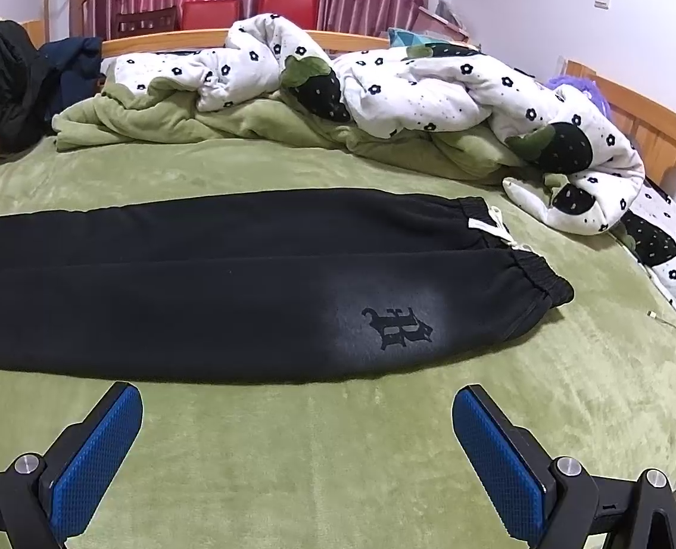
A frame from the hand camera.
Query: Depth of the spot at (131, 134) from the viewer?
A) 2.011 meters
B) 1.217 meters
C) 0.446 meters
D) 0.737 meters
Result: D)
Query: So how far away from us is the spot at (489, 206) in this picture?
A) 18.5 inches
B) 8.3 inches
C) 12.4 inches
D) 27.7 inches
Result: D)
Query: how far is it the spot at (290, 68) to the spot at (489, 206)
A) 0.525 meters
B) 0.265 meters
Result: A)
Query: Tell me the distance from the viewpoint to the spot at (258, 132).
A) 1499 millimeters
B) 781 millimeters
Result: B)
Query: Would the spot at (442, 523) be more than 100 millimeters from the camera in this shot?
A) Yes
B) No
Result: A)
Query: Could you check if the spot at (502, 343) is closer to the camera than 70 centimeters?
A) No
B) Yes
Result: B)
